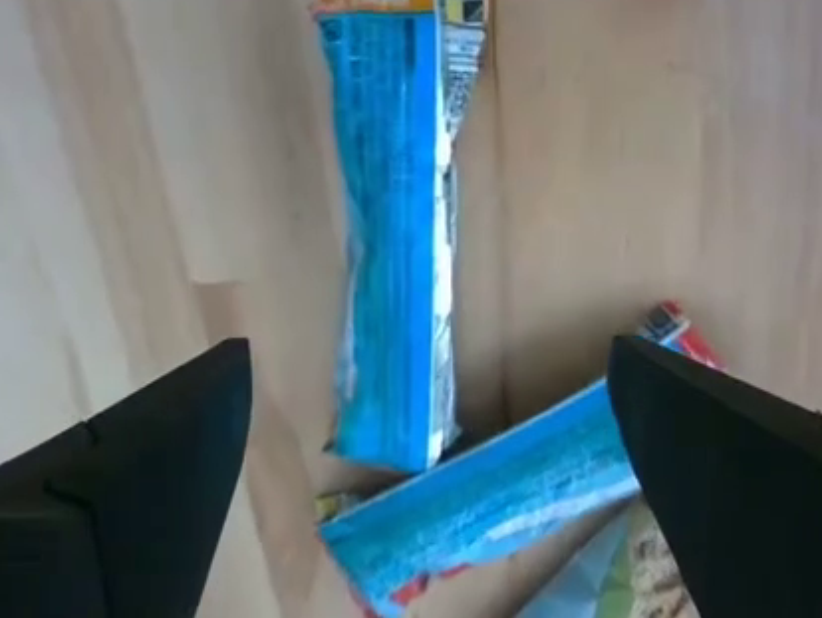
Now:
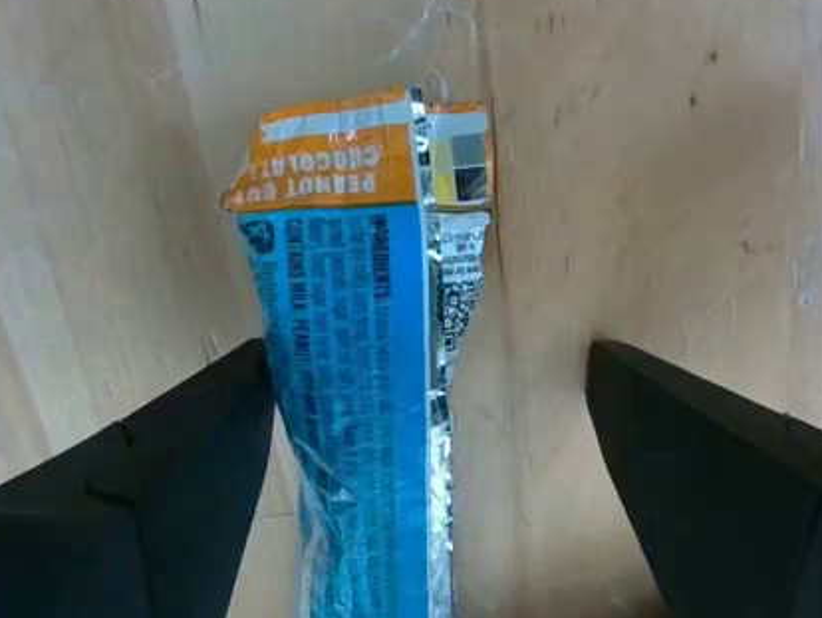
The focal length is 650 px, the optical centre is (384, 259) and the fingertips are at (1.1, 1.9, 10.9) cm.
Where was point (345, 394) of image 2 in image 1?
[383, 135]
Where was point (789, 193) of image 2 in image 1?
[697, 27]
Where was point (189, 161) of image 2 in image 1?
[287, 2]
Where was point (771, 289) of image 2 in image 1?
[686, 99]
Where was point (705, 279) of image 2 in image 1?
[639, 93]
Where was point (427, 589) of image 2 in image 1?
[433, 279]
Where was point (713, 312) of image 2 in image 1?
[644, 118]
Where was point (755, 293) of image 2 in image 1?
[675, 102]
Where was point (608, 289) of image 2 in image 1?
[569, 98]
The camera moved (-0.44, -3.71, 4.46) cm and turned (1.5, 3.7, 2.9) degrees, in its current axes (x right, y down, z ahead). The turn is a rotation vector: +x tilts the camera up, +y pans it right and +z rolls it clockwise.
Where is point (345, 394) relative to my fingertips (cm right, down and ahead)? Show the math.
In image 1: (383, 135)
Lens distortion: small
Corrected for the turn = (383, 135) rotated by (-1.5, -3.7, -2.9) degrees = (335, 154)
Parallax in y = 154 - 394 = -240 px
Pixels from centre = 154 - 259 = -105 px
Depth = (focal length * move down - pixels from centre * move ahead) / parallax = (650 * (-3.71) - (-105) * 4.46) / (-240) = (-2411.5 - (-468.3)) / (-240) = -1943.2 / (-240) = 8.1 cm
Right of the camera = (x - centre x) * depth / focal length = (345 - 384) * 8.1 / 650 = -0.5 cm
Down from the camera = (y - centre y) * depth / focal length = (394 - 259) * 8.1 / 650 = 1.7 cm
Offset = (right, down, depth) - fingertips = (-0.5, 1.7, 8.1) - (1.1, 1.9, 10.9) = (-1.6, -0.2, -2.8) cm
Between the fingers? maybe
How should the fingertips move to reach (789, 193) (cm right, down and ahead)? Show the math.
In image 1: (697, 27)
Lens distortion: small
Corrected for the turn = (697, 27) rotated by (-1.5, -3.7, -2.9) degrees = (633, 38)
Parallax in x = 633 - 789 = -156 px
Pixels from centre = 633 - 384 = 249 px
Depth = (focal length * move right - pixels from centre * move ahead) / parallax = (650 * (-0.44) - 249 * 4.46) / (-156) = (-286 - 1110.54) / (-156) = -1396.54 / (-156) = 9.0 cm
Right of the camera = (x - centre x) * depth / focal length = (789 - 384) * 9.0 / 650 = 5.6 cm
Down from the camera = (y - centre y) * depth / focal length = (193 - 259) * 9.0 / 650 = -0.9 cm
Offset = (right, down, depth) - fingertips = (5.6, -0.9, 9.0) - (1.1, 1.9, 10.9) = (4.5, -2.8, -1.9) cm
Between the fingers? no
